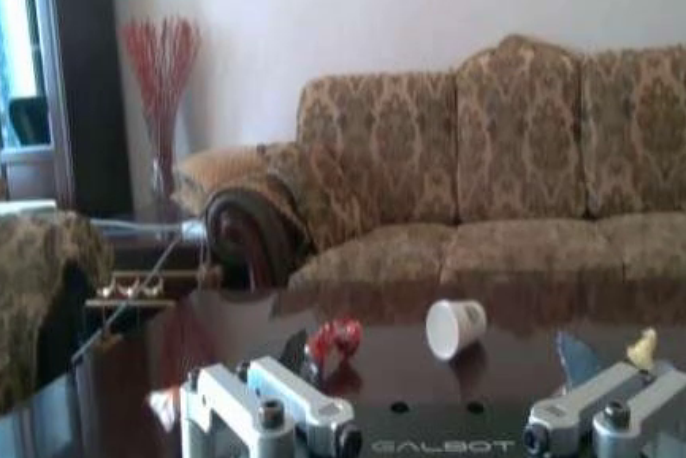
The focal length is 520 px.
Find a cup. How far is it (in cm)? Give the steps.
Position in the image: (455, 324)
Endpoints: (426, 330), (485, 330)
Size in the image = 485 - 426 = 59 px
True size ≈ 10.8 cm
Depth = focal length × true size / size in the image = 520 × 10.8 / 59 = 95.2 cm
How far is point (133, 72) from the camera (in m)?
2.929
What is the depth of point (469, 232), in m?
2.030
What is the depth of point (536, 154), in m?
2.194
